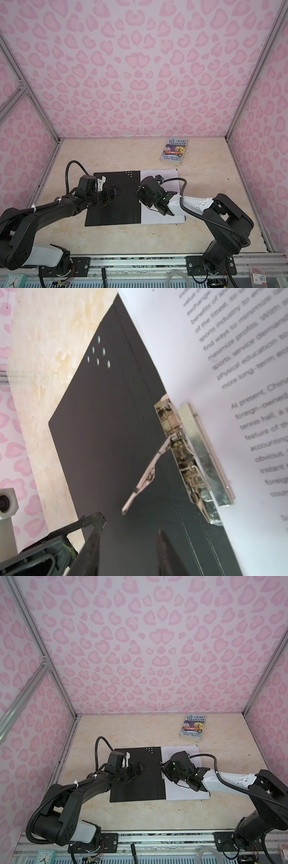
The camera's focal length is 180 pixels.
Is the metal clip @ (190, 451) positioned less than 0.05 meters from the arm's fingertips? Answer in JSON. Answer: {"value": false}
